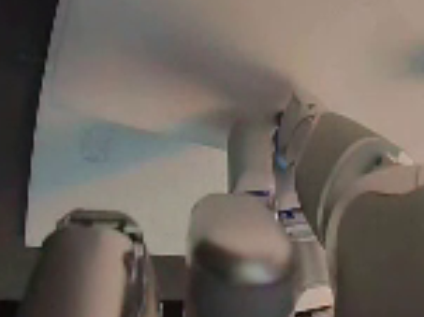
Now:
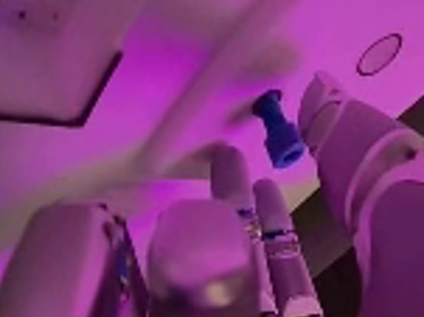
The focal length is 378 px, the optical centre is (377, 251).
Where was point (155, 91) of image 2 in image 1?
out of view
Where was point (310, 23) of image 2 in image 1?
out of view
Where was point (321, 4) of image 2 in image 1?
out of view
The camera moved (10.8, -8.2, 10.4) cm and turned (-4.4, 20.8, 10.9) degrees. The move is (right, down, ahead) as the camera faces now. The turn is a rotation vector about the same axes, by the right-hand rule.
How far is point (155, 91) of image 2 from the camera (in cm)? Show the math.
Same point in image 1: out of view, so can't triangulate
Estimated depth ≈ 9.4 cm
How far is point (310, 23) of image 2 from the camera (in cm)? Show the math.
Same point in image 1: out of view, so can't triangulate
Estimated depth ≈ 10.8 cm
